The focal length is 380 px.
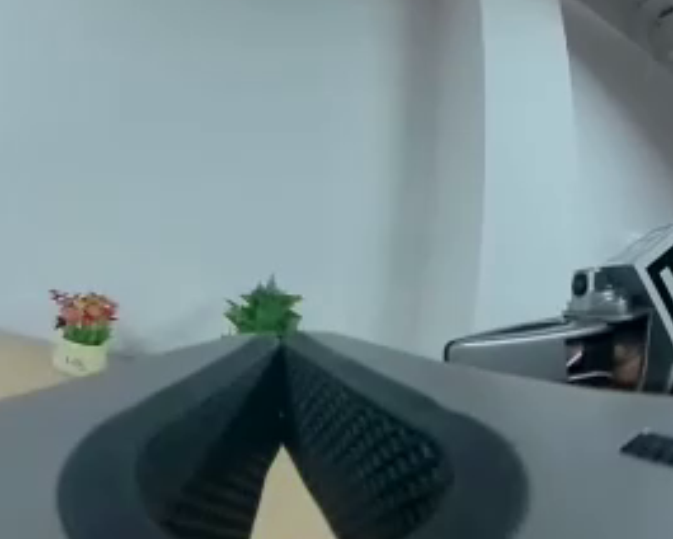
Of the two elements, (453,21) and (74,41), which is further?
(453,21)

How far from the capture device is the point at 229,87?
57.70 inches

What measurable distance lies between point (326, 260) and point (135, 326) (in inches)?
32.91

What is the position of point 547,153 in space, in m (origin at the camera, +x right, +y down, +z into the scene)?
(1.134, -0.550, 1.869)

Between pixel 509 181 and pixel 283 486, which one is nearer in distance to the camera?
pixel 283 486

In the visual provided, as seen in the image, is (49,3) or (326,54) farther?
(326,54)

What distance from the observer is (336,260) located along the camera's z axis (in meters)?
1.76

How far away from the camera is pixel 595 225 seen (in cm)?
266.9

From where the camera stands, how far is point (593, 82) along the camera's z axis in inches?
103.64

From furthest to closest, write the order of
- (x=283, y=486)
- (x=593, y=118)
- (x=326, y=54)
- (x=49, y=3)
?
1. (x=593, y=118)
2. (x=326, y=54)
3. (x=49, y=3)
4. (x=283, y=486)

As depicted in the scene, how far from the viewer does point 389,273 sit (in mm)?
1885

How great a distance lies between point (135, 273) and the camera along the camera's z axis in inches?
54.23

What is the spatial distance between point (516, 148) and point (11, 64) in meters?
2.34

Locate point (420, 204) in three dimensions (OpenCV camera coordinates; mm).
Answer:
(429, -316, 1932)

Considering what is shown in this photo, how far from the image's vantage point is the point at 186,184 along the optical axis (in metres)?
1.44

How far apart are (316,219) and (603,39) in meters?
3.24

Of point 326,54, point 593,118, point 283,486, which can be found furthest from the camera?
point 593,118

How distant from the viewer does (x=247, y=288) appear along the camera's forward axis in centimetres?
157.9

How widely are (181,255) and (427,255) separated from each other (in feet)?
3.89

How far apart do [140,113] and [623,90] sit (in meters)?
3.86

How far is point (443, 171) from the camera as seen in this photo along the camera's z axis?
6.283ft

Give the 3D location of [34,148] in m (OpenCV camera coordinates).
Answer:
(-1.162, -0.393, 1.156)

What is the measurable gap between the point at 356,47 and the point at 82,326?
66.90 inches
